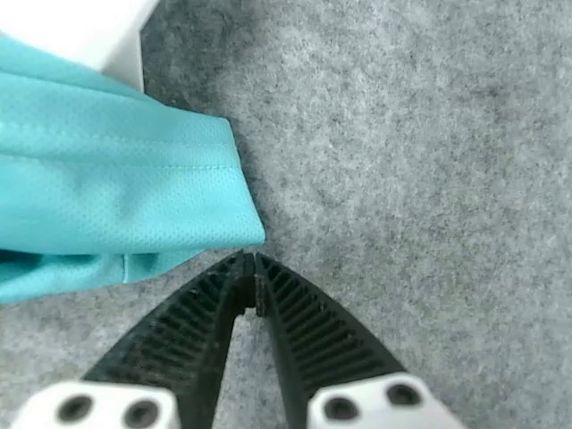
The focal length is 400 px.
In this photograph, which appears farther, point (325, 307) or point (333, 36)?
point (333, 36)

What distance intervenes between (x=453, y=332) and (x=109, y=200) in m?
0.12

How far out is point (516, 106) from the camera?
15.0 cm

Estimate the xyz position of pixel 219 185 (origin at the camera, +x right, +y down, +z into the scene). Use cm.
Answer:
(-1.8, -0.7, 12.1)

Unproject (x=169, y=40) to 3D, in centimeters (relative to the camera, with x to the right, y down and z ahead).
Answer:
(-3.8, -5.8, 13.9)

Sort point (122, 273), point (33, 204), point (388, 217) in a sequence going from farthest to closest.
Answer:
1. point (388, 217)
2. point (122, 273)
3. point (33, 204)

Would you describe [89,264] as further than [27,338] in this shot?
No

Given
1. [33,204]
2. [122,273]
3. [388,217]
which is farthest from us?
[388,217]

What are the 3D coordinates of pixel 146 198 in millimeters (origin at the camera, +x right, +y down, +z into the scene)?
(-36, -3, 108)

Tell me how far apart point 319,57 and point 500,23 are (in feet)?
0.23

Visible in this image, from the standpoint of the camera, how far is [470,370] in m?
0.15

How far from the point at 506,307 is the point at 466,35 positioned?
100 mm

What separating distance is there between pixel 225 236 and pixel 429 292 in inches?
3.03

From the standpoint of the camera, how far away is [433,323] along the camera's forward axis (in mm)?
144

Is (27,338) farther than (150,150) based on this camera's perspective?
Yes

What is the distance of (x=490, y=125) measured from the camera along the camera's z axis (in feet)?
0.49

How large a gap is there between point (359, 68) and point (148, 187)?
85mm

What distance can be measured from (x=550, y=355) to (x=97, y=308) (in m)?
0.16

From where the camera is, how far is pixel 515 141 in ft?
0.49

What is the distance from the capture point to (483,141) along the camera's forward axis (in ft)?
0.49

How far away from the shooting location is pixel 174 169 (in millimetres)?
115

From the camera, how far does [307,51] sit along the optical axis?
0.469ft

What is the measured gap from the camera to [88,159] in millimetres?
98
